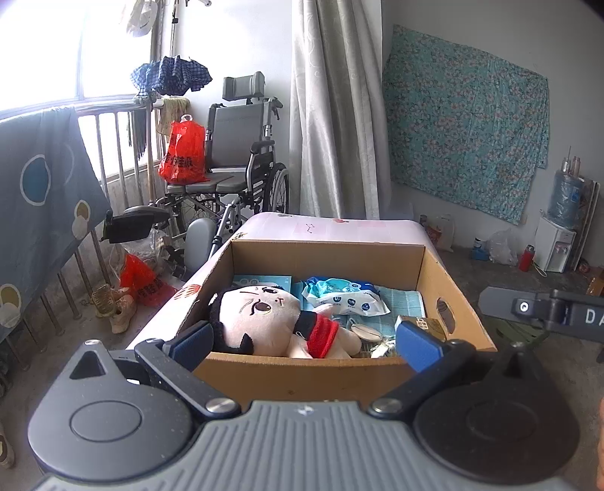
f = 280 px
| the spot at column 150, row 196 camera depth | 1.87 meters |
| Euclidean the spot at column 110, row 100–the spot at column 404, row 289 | 1.94 meters |
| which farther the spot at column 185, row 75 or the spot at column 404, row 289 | The spot at column 185, row 75 |
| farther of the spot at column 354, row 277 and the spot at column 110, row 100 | The spot at column 110, row 100 |
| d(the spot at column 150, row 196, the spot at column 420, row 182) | 2.14 meters |
